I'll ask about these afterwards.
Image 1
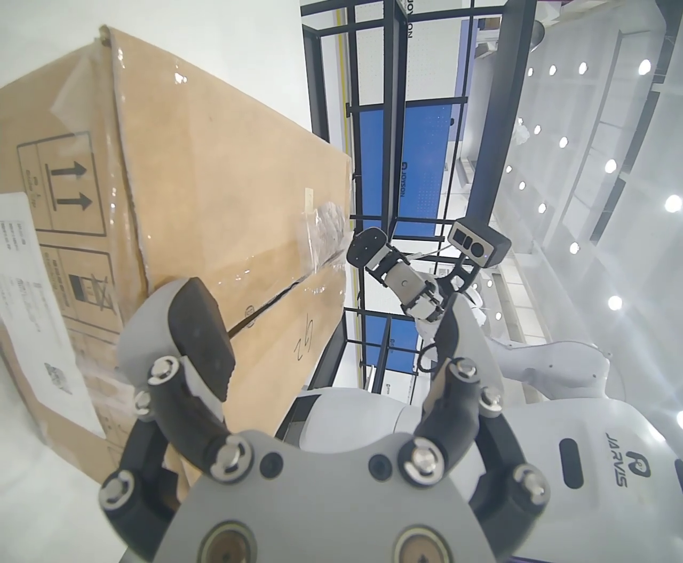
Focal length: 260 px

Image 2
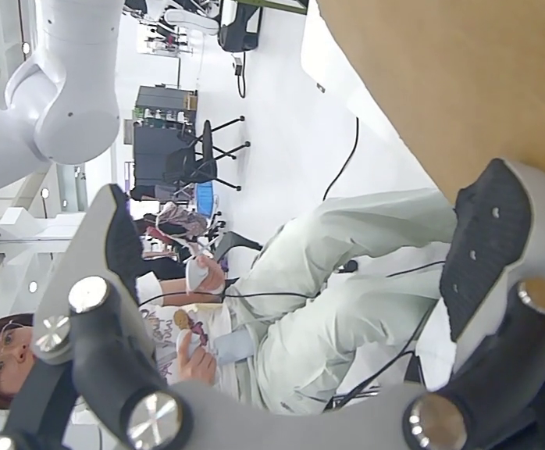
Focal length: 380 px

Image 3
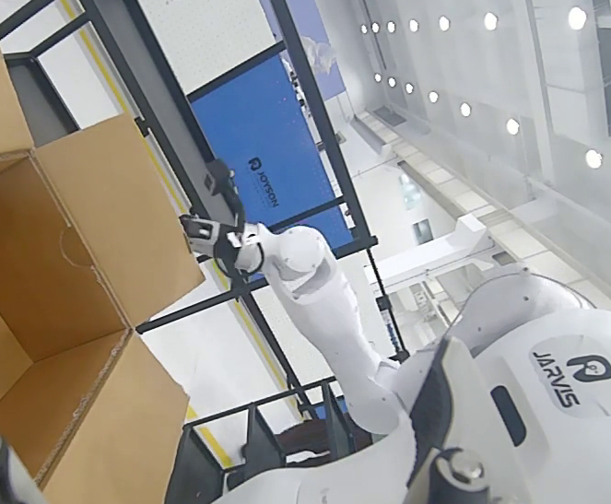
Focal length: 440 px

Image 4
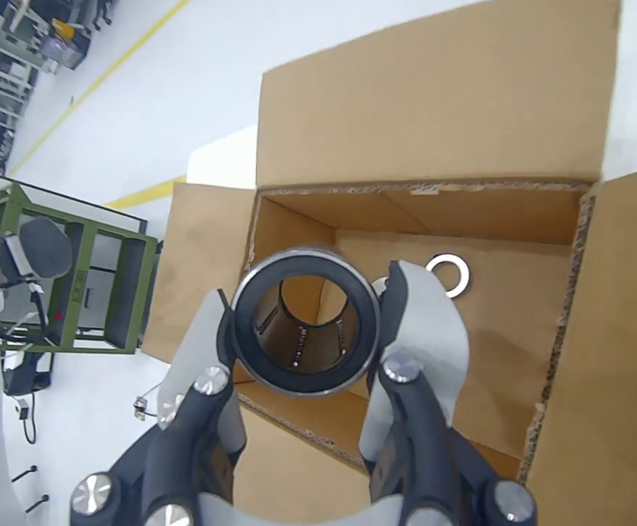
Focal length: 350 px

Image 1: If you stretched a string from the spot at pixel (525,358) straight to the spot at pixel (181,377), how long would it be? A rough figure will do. 0.68 meters
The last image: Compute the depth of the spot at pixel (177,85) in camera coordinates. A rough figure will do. 2.29 meters
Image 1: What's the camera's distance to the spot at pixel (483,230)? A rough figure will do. 0.30 meters
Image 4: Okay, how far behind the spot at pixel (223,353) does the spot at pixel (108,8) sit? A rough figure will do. 3.42 meters
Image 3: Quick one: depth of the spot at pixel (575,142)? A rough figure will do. 5.48 meters
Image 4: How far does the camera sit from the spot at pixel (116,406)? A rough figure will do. 1.96 meters
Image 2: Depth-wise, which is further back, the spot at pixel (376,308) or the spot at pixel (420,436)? The spot at pixel (376,308)
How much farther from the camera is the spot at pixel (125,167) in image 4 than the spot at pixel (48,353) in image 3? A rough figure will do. 2.03 meters
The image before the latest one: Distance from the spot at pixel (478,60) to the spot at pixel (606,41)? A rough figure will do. 1.54 meters
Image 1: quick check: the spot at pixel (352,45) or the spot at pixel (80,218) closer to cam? The spot at pixel (80,218)
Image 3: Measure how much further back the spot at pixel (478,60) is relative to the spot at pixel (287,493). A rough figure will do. 5.62 meters
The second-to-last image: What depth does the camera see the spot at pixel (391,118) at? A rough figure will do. 7.43 meters
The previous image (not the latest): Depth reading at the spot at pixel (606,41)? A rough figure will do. 4.86 meters
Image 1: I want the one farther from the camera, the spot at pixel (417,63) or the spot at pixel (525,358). The spot at pixel (417,63)
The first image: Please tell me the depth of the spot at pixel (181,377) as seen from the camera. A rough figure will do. 0.07 meters
